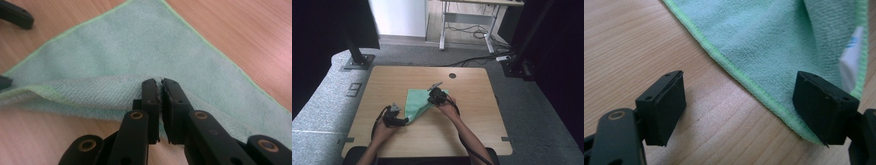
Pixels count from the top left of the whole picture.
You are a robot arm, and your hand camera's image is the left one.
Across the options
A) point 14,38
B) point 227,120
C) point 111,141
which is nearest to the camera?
point 111,141

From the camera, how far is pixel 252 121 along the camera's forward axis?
0.155 metres

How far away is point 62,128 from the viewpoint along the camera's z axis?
0.144 m

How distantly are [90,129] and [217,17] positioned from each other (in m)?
0.214

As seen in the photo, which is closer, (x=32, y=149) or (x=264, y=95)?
(x=32, y=149)

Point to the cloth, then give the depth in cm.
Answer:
(113, 54), 17.6 cm

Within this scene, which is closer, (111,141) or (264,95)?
(111,141)

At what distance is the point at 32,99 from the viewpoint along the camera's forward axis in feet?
0.473

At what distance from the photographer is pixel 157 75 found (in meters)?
0.169

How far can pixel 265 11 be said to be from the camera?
0.215m

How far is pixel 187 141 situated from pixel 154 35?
0.147m

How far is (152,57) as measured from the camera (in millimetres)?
177

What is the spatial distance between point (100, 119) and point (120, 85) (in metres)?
0.059

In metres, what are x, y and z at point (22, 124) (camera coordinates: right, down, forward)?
(-0.119, 0.041, 0.144)

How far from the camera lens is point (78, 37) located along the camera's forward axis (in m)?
0.183

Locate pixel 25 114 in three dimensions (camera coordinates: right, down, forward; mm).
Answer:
(-119, 32, 147)

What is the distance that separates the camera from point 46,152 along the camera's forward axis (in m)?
0.135

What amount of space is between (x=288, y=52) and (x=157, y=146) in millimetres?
202
